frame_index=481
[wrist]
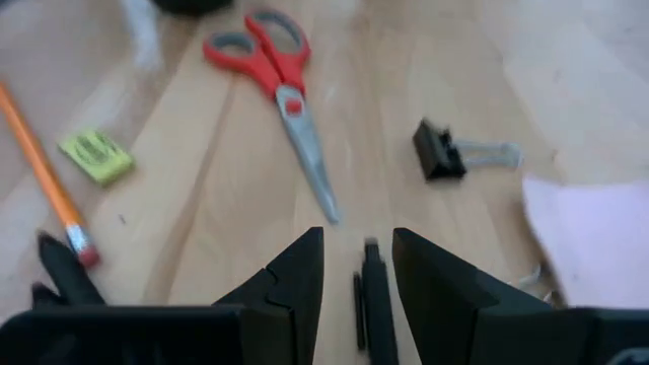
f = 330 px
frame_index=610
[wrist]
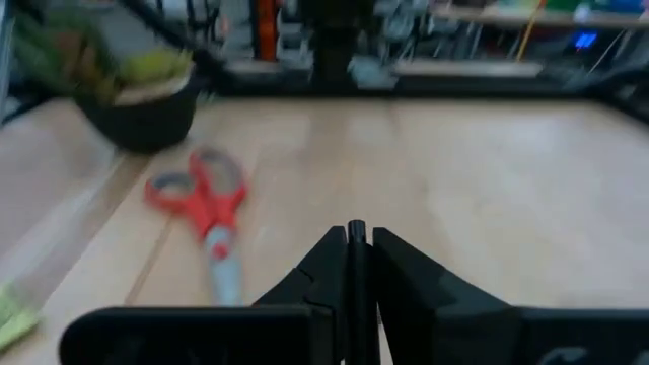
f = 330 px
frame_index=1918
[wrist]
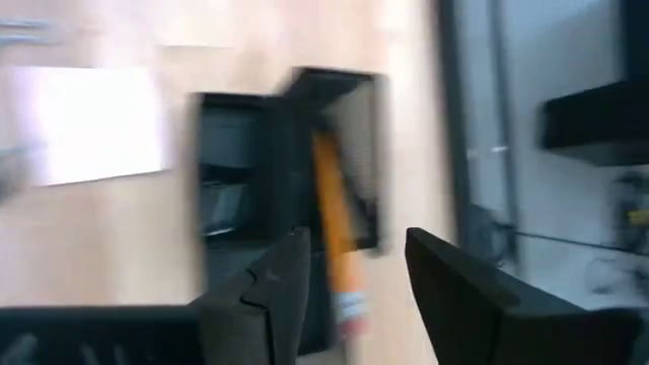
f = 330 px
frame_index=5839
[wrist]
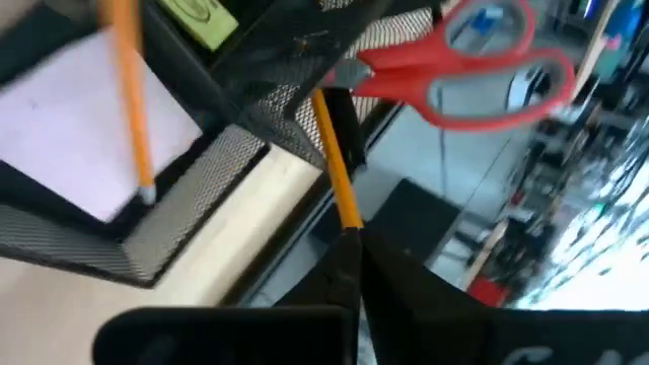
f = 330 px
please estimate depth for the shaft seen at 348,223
4.1 inches
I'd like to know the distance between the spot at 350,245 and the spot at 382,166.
88.1 inches
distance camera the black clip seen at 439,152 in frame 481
6.5 inches
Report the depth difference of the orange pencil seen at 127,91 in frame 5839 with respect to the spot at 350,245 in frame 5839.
2.9 inches
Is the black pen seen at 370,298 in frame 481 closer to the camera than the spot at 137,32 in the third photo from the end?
yes
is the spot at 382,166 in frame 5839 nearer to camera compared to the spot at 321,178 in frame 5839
no
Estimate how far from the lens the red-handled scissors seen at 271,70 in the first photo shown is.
8.5 inches
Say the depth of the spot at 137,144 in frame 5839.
7.0 inches
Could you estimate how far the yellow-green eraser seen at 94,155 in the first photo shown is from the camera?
6.6 inches
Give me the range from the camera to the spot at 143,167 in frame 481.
6.7 inches
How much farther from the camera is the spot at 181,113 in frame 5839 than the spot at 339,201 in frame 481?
1.3 inches
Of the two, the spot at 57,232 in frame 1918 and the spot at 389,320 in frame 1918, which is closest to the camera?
the spot at 57,232 in frame 1918
